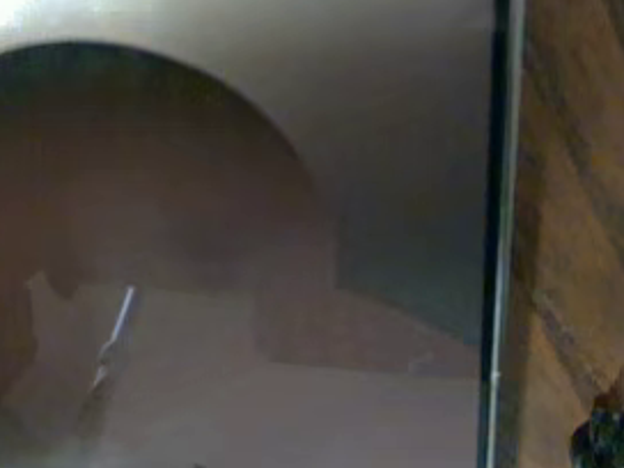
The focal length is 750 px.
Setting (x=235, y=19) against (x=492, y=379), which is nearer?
(x=235, y=19)

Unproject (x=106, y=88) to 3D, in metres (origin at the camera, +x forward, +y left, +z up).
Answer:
(0.072, 0.021, 0.015)

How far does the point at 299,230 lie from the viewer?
0.269ft

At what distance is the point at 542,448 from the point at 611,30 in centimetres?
5.4

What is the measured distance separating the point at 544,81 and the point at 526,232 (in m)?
0.017

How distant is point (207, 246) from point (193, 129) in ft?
0.046

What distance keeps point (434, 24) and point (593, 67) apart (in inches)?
0.65

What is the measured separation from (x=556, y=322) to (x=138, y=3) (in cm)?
5.9

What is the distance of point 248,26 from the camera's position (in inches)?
2.77

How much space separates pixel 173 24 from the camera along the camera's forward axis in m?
0.070

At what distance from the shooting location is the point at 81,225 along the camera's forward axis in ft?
0.261

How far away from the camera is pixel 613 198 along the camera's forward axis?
0.272ft

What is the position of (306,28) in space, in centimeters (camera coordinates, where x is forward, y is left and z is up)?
(7.1, 0.1, 2.0)

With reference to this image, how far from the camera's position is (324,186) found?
8.0 cm

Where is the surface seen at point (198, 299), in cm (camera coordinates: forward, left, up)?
(8.5, 1.3, -0.7)

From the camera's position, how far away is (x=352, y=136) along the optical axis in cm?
7.7

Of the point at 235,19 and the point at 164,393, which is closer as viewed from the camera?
the point at 235,19

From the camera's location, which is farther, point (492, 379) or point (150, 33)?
point (492, 379)

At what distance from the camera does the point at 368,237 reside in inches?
3.28

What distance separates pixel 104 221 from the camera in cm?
8.0

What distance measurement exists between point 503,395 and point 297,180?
3.9 centimetres
